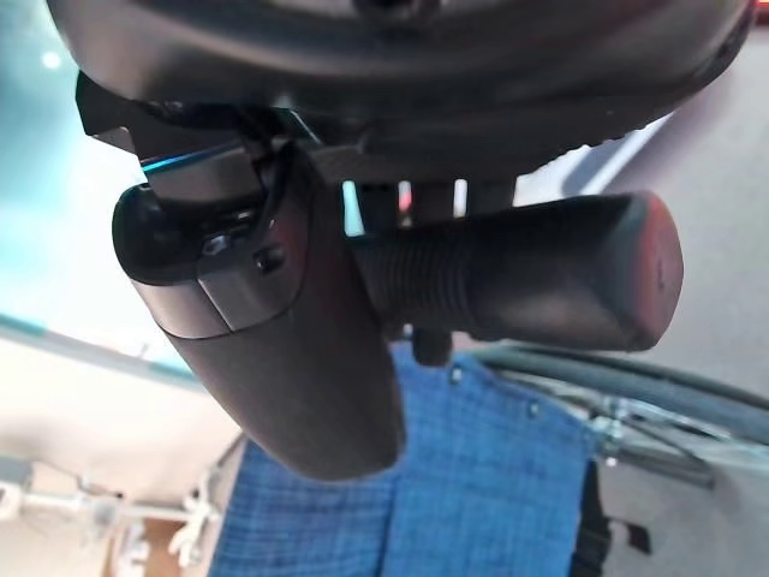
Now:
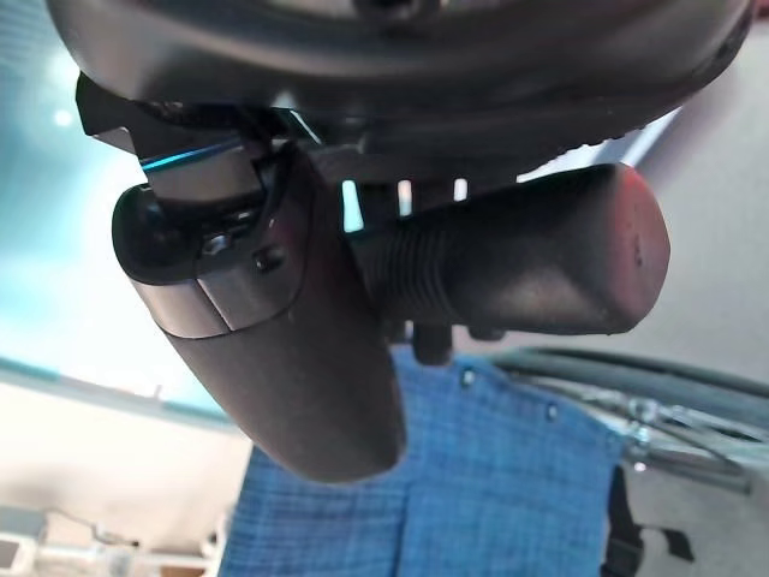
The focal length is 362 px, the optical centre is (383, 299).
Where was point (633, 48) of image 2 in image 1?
on the gripper
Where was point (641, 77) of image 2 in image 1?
on the gripper
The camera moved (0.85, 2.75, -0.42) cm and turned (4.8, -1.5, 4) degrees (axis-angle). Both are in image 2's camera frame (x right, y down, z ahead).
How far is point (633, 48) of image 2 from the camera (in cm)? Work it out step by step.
In image 1: it moves with the camera, so can't triangulate
Depth: about 4.2 cm
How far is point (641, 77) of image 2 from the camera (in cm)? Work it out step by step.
In image 1: it moves with the camera, so can't triangulate
Depth: about 4.7 cm
